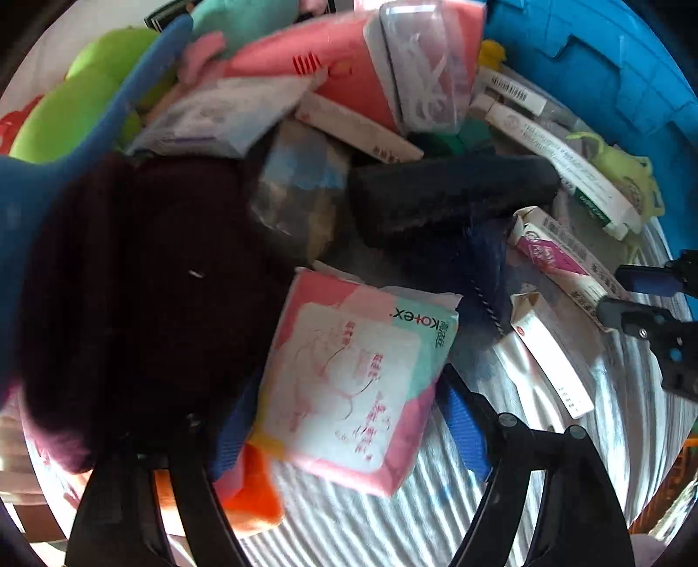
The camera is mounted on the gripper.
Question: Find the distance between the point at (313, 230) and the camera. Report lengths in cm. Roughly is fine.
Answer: It's about 13 centimetres away.

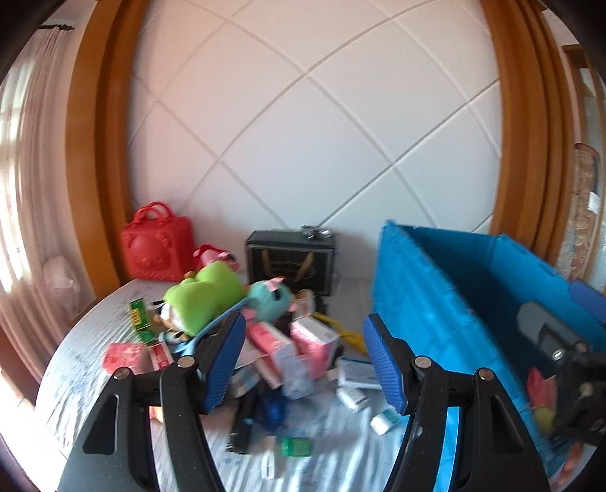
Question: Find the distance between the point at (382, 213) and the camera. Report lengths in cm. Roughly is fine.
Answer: It's about 75 centimetres away.

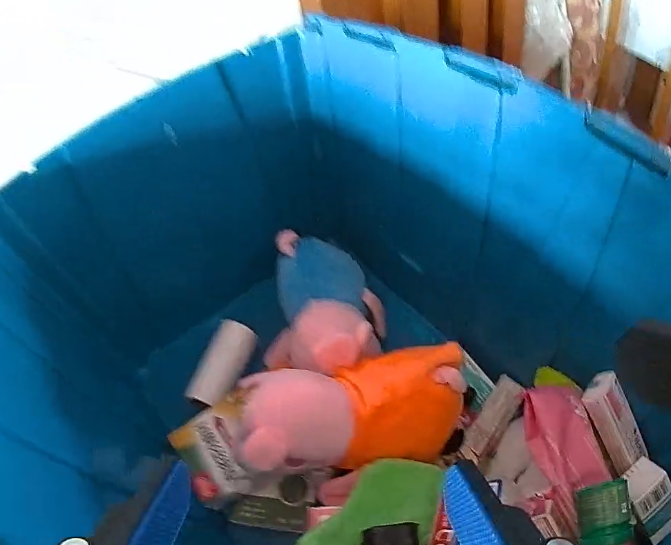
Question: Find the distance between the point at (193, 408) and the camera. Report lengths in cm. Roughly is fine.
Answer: It's about 42 centimetres away.

